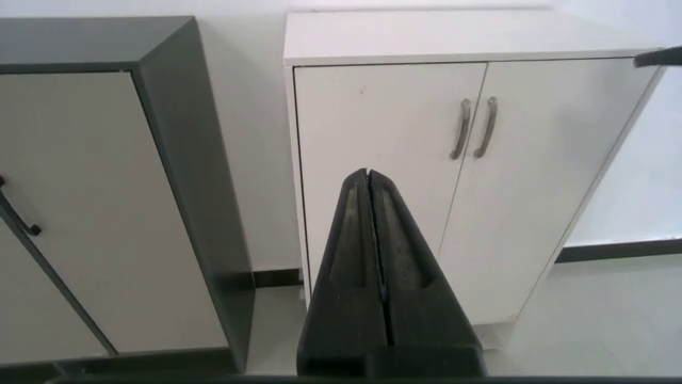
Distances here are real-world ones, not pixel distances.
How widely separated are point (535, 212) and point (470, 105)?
1.094 ft

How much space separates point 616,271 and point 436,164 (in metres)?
1.150

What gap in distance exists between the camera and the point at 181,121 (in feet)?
1.981

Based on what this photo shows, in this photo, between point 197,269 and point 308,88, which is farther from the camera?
point 197,269

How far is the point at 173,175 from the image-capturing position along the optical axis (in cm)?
57.0

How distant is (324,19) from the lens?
0.654 m

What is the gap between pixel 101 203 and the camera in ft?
1.910

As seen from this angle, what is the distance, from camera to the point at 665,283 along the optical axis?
1267 mm

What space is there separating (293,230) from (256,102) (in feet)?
1.343

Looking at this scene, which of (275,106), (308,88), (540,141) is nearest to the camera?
(308,88)

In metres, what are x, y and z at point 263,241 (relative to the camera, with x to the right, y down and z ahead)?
(-0.238, 0.137, 1.091)

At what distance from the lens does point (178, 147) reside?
0.590 metres

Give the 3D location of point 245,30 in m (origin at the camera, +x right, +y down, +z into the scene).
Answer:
(-0.195, -0.344, 0.719)

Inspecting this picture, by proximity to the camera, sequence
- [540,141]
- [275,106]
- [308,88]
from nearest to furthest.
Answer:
[308,88] → [540,141] → [275,106]

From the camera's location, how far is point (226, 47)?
73.5 cm

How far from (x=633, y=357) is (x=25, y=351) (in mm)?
1668

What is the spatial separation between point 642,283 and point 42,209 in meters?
1.751

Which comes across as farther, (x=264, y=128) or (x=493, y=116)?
(x=264, y=128)

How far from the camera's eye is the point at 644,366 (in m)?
1.076

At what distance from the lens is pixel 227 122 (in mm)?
837

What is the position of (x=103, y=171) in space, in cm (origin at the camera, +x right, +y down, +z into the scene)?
(-37.0, -4.1, 54.6)

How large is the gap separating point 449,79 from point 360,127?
14.6 cm

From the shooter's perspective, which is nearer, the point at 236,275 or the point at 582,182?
the point at 582,182
